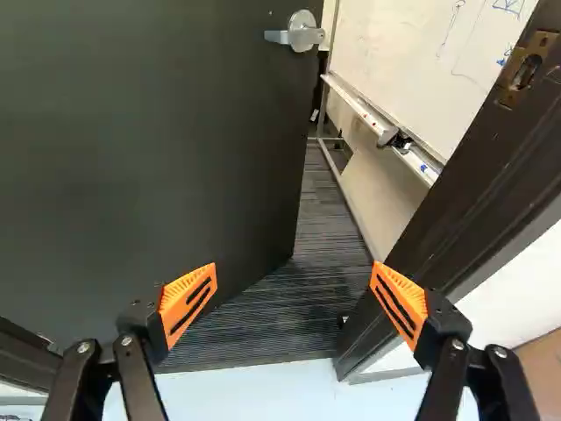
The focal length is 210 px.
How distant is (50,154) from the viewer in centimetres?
35.2

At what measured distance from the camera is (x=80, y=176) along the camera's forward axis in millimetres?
397

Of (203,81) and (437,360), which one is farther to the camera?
(203,81)

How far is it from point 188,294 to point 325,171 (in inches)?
72.33

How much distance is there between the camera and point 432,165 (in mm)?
702

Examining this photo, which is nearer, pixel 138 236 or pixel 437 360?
pixel 437 360

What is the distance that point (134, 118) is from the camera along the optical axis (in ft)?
1.305

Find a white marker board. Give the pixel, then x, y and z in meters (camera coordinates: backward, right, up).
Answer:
(394, 44), at (-0.870, 0.446, 0.739)

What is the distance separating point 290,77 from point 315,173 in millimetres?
1310

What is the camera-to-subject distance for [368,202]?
4.322 ft

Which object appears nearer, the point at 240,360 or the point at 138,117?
the point at 138,117

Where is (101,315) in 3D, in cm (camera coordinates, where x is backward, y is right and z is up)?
(-60.5, -54.9, -28.1)

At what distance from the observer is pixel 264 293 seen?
3.440 ft

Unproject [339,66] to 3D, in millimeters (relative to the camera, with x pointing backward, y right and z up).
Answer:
(-1492, 368, 1099)

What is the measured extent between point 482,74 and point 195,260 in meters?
0.985

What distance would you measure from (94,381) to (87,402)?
0.051ft

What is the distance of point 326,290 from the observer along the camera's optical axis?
42.54 inches

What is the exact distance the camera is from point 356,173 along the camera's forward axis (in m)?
1.499
